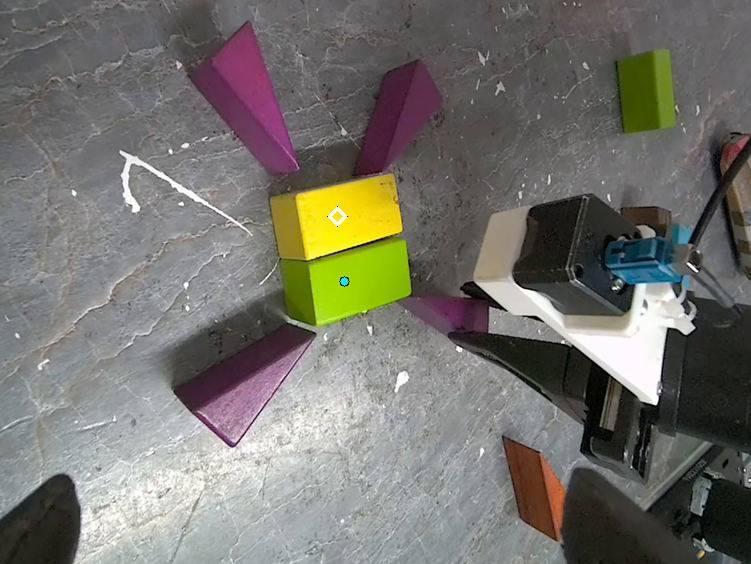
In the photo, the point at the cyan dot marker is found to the right of the gripper.
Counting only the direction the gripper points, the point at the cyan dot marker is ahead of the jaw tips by 14 cm.
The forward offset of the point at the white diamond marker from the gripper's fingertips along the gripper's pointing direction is 15 cm.
